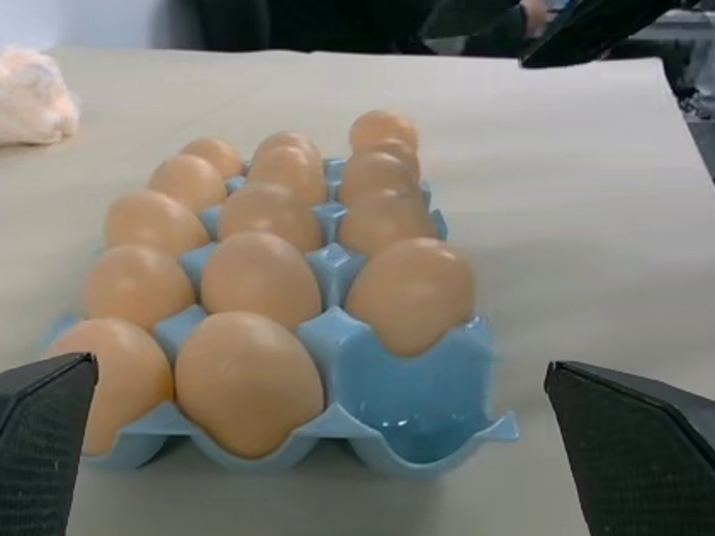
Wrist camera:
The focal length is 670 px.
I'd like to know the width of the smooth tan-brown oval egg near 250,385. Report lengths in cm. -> 3.3 cm
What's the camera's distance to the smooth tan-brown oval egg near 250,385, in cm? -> 15.1 cm
